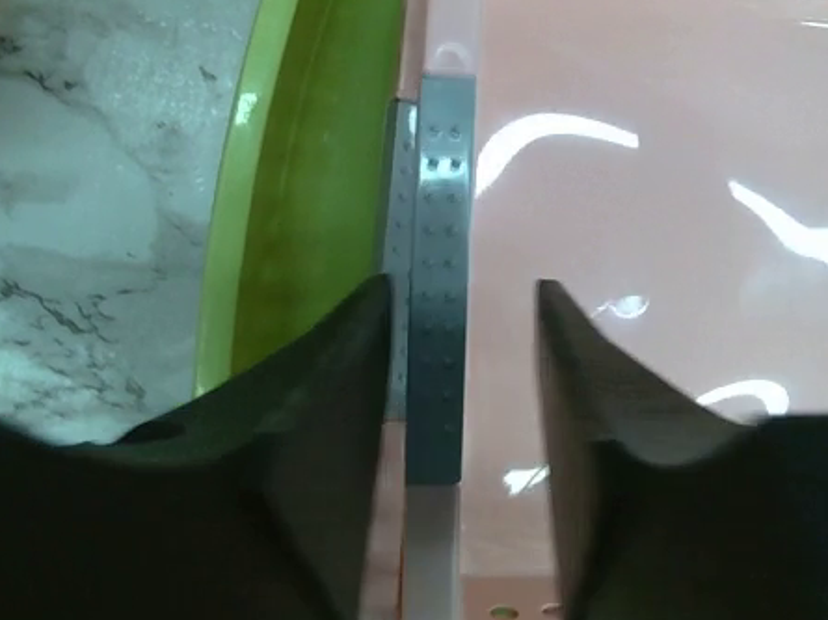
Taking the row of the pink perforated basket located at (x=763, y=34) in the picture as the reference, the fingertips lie below it.
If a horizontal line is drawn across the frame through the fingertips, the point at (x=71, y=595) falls below it.
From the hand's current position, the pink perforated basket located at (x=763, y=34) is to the right.
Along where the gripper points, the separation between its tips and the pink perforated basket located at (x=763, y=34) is 12.3cm.
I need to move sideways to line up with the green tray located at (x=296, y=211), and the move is 6.0cm left.
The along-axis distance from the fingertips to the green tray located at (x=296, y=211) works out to 7.5cm.
